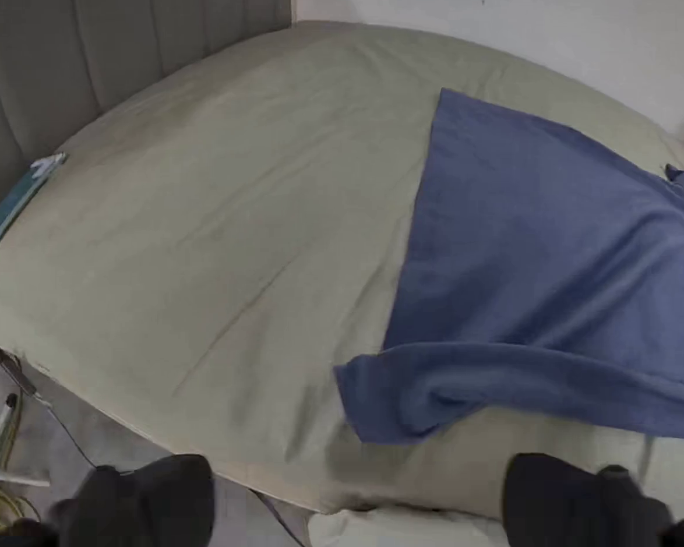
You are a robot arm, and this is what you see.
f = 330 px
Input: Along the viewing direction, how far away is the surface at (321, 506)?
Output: 13.1 centimetres.
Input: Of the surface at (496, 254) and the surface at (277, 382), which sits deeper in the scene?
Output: The surface at (496, 254).
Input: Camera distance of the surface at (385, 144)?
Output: 32.1 centimetres.
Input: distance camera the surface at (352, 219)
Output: 24.2 centimetres.
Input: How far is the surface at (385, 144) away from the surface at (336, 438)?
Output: 27.8 centimetres.
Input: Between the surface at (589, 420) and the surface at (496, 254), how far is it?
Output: 13.1 centimetres.
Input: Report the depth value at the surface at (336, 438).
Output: 14.4 centimetres.
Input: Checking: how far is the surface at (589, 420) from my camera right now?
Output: 13.7 centimetres.
